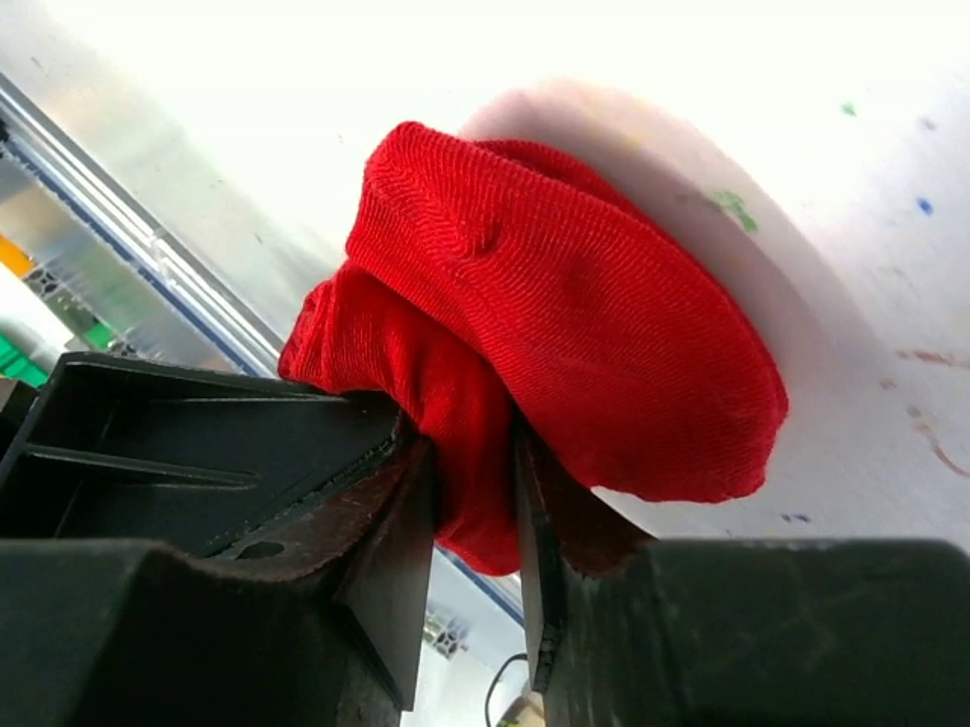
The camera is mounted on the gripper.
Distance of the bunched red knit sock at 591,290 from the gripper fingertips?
approx. 0.069 m
